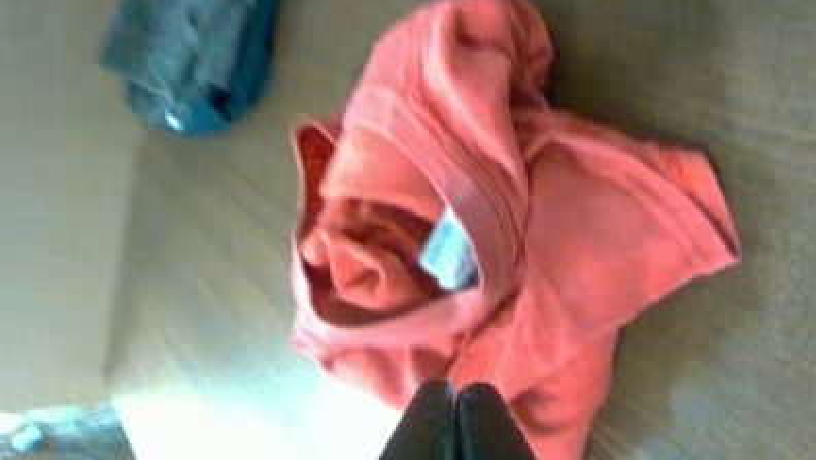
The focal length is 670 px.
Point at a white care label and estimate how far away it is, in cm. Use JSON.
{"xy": [450, 254], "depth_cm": 28.5}
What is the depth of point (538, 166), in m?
0.28
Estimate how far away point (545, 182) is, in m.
0.28
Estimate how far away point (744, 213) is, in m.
0.26
